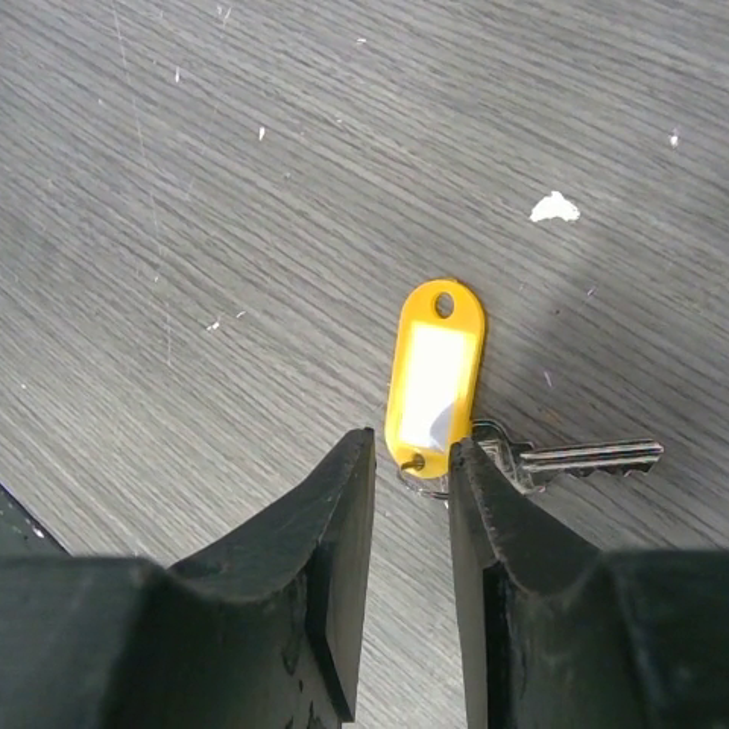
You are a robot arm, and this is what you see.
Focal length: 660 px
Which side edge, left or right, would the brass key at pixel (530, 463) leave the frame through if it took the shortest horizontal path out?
right
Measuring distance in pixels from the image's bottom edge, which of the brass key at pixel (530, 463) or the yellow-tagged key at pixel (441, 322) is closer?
the brass key
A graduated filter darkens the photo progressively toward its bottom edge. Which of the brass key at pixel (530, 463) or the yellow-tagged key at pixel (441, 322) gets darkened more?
the brass key
